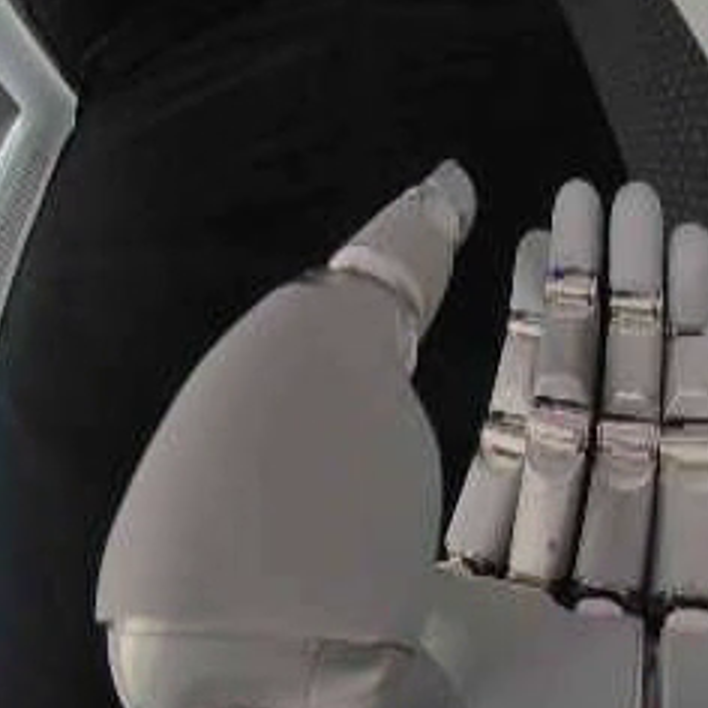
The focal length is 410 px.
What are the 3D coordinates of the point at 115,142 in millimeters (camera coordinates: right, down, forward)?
(-988, -661, 1452)

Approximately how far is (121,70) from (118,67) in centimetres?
2.2

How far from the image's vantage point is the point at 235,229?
39.13 inches

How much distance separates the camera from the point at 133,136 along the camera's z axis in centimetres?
140.6

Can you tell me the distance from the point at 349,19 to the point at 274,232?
2.329 feet

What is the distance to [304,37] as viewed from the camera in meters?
1.226

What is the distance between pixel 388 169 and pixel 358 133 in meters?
0.153

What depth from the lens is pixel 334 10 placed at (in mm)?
1237

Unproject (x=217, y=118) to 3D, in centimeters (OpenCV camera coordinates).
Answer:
(-45.7, -59.7, 122.1)

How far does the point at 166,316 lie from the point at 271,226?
31.9cm

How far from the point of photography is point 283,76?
1.178 m

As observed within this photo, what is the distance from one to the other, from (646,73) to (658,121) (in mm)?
36

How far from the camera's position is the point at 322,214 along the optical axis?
0.908m

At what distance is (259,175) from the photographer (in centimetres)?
103.6

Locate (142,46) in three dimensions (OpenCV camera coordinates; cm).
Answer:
(-104.0, -112.4, 161.4)

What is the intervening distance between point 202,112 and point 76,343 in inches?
28.21

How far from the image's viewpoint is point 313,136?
3.333 feet

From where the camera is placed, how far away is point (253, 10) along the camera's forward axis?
1.451 m
